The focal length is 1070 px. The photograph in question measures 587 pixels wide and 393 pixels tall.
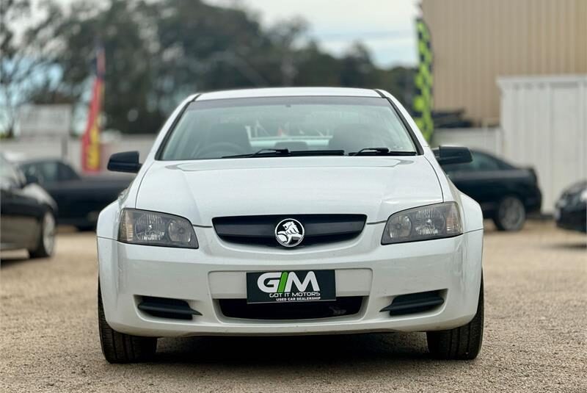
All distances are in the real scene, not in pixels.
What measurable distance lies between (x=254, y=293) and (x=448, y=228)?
3.23 feet

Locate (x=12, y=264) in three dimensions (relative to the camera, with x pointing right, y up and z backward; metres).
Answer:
(-3.30, -0.79, -12.50)

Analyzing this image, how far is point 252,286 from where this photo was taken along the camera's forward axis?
4867 millimetres

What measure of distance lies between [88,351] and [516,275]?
17.3 feet

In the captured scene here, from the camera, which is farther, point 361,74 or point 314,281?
point 361,74

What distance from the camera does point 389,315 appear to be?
4980mm

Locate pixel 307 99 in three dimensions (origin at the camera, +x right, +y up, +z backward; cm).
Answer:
(8, 59, -651)

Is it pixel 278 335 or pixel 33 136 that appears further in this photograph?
pixel 33 136

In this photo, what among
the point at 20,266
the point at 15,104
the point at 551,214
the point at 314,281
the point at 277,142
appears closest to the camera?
the point at 314,281

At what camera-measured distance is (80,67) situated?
55906mm

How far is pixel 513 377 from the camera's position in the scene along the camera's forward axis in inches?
200

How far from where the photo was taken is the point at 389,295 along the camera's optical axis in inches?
194

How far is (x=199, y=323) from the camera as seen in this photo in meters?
4.96

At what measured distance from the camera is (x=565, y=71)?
24.6 m

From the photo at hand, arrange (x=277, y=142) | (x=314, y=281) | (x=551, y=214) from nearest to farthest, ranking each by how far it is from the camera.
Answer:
1. (x=314, y=281)
2. (x=277, y=142)
3. (x=551, y=214)

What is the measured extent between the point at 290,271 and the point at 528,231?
45.6 ft

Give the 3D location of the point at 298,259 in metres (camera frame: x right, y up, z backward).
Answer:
(0.02, -0.29, -4.86)

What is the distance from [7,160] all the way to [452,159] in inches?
305

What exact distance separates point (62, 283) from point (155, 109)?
2164 inches

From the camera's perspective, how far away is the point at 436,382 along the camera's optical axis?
195 inches

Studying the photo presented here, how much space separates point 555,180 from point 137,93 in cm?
4199

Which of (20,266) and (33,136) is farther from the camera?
(33,136)

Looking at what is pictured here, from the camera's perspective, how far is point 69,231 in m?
21.0
